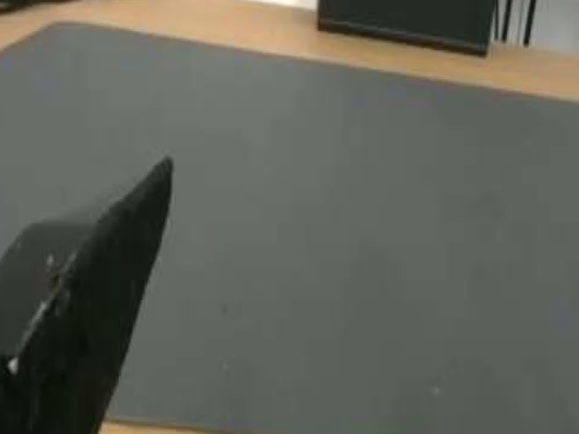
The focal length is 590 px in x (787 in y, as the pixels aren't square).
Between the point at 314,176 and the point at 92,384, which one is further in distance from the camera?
the point at 314,176

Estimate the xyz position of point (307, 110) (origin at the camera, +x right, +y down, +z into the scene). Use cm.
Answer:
(1.4, -5.7, 41.9)

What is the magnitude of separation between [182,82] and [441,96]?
21.6 cm

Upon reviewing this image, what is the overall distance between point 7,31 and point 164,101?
0.177 meters

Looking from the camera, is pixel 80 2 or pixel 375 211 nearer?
pixel 375 211

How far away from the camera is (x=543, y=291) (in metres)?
0.258

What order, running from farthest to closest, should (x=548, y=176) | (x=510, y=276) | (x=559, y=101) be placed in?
(x=559, y=101), (x=548, y=176), (x=510, y=276)

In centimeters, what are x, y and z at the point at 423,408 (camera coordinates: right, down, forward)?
(4.6, 4.9, 19.6)

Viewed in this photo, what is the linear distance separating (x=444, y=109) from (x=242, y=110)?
167 mm

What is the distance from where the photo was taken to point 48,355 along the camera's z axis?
86 millimetres

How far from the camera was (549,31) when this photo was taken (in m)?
2.926

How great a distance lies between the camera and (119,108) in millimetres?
378

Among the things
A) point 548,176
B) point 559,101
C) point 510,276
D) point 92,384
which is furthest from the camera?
point 559,101

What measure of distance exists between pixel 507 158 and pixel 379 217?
0.464 feet

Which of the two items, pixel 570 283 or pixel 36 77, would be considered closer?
pixel 570 283

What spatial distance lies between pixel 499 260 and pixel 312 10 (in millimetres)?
531

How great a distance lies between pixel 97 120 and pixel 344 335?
207 millimetres

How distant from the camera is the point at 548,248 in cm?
29.0

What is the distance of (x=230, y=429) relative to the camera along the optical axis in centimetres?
18.2

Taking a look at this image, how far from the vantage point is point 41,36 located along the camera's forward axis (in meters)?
0.488

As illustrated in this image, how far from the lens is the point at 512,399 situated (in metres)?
0.202

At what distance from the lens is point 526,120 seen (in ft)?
1.542

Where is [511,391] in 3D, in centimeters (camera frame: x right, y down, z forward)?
(8.1, 4.8, 20.5)
